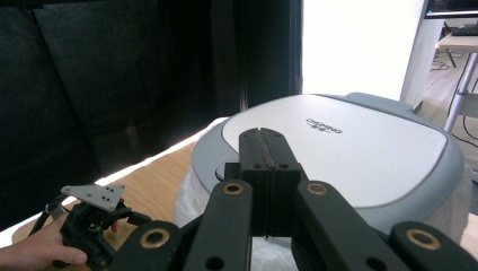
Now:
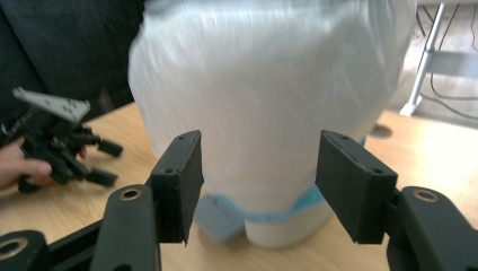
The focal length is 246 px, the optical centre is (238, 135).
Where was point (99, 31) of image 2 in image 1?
[132, 67]
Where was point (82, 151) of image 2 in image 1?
[114, 224]
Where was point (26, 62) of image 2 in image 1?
[64, 98]
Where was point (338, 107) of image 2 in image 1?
out of view
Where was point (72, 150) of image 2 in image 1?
[105, 226]
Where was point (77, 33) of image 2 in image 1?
[111, 70]
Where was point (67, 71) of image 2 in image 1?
[99, 105]
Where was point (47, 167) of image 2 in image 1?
[83, 257]
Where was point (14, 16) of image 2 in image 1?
[59, 58]
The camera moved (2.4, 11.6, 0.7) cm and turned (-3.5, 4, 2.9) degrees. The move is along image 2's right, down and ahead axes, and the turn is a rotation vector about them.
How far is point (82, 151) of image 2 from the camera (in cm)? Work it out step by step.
Match in image 1: (114, 224)
Lens distortion: small
Corrected for the turn = (114, 224) rotated by (3.5, -4, -2.9) degrees = (99, 217)
Disparity in y = 217 - 151 = 66 px
Pixels from centre = 217 - 135 = 82 px
Depth = (focal length × move down - pixels from centre × move ahead) / disparity = (246 × 11.6 - 82 × 0.7) / 66 = (2853.6 - 57.4) / 66 = 2796.2 / 66 = 42.4 cm
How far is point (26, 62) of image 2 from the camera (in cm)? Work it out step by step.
Match in image 1: (64, 98)
Lens distortion: small
Corrected for the turn = (64, 98) rotated by (3.5, -4, -2.9) degrees = (33, 90)
Disparity in y = 90 - 62 = 28 px
Pixels from centre = 90 - 135 = -45 px
Depth = (focal length × move down - pixels from centre × move ahead) / disparity = (246 × 11.6 - (-45) × 0.7) / 28 = (2853.6 - (-31.5)) / 28 = 2885.1 / 28 = 103.0 cm
